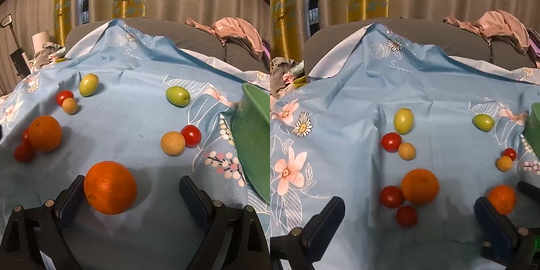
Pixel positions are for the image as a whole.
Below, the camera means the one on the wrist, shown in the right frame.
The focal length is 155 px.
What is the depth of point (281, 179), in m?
0.19
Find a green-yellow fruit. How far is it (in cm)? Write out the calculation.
Pixel: (403, 120)
Opposite edges: (403, 108), (403, 135)
Span in the image = 135 - 108 = 27 px
Actual span ≈ 5.0 cm
Depth = focal length · actual span / span in the image = 155 · 5.0 / 27 = 28.7 cm
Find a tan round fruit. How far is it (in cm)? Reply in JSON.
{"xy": [407, 151], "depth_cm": 22.7}
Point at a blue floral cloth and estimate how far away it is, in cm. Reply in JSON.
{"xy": [436, 94], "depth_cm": 36.2}
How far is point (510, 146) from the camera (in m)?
0.26
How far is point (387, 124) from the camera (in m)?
0.29
